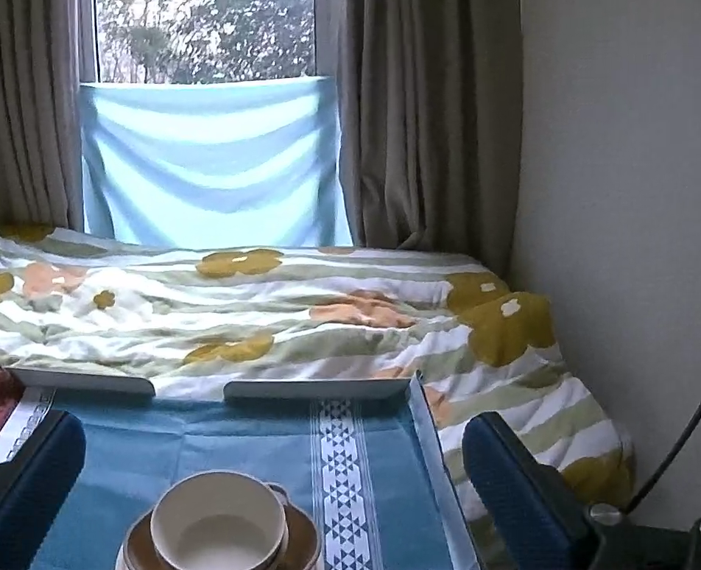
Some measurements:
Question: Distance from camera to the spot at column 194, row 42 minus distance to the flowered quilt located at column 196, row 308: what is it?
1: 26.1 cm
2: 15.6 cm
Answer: 1: 26.1 cm

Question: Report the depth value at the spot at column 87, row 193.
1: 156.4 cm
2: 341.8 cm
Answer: 1: 156.4 cm

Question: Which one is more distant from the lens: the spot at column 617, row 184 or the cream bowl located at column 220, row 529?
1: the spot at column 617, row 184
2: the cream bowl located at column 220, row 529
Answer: 1: the spot at column 617, row 184

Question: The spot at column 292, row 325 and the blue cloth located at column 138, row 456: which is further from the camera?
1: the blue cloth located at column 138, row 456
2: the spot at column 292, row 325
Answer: 2: the spot at column 292, row 325

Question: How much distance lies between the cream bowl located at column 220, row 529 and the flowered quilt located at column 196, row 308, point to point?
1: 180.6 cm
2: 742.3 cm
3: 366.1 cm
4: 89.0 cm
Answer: 4: 89.0 cm

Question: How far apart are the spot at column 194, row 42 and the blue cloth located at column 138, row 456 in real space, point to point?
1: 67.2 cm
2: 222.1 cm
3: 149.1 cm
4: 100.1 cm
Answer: 3: 149.1 cm

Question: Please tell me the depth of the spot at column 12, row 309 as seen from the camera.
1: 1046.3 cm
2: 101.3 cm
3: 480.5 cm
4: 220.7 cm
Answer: 2: 101.3 cm

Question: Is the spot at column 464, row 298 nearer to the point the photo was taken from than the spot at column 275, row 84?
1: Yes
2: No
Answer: 1: Yes

